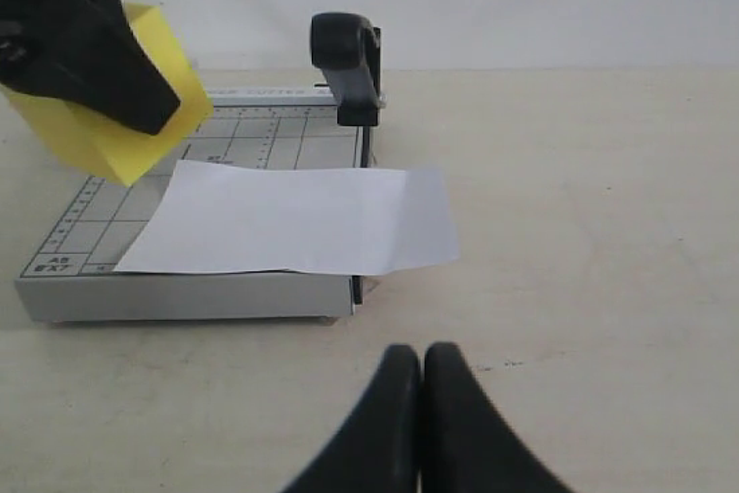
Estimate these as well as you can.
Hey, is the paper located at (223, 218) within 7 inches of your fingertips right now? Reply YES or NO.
NO
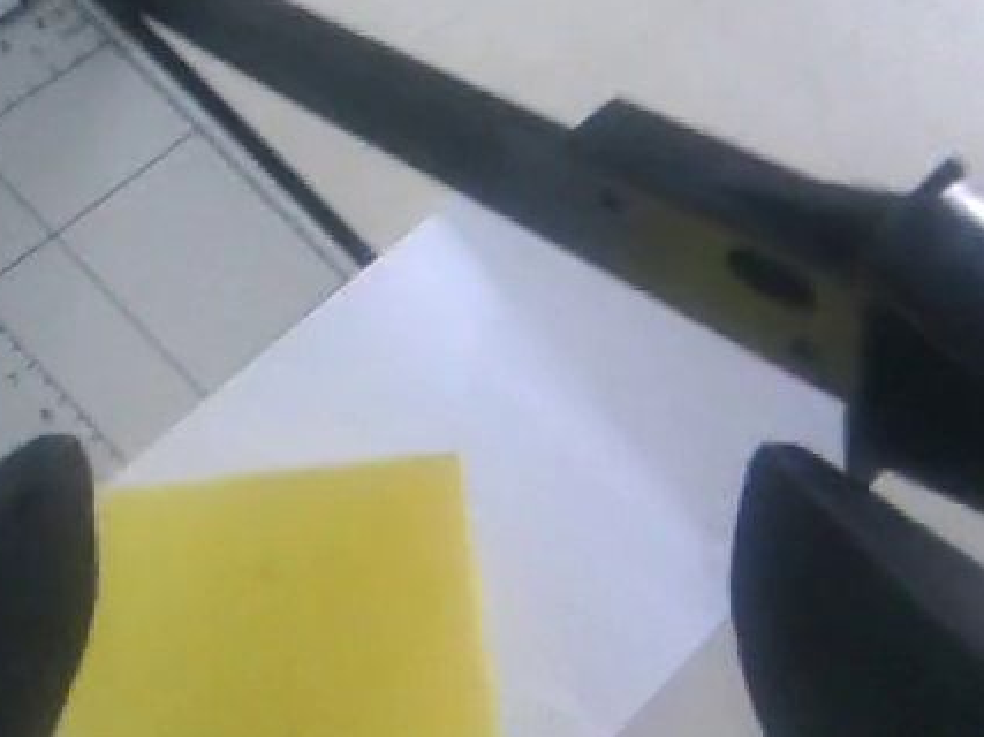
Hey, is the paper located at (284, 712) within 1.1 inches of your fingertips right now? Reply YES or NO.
NO
